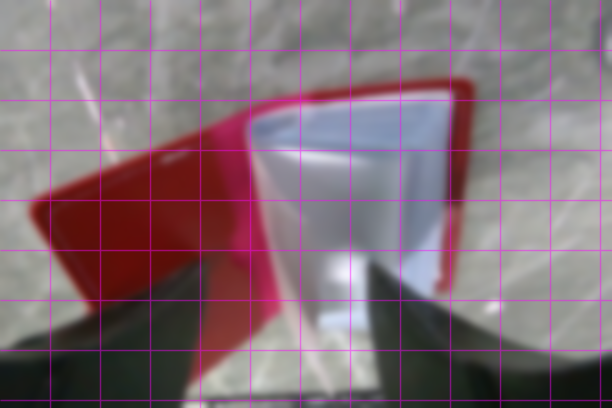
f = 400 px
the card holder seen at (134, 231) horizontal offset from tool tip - left 4.6 cm
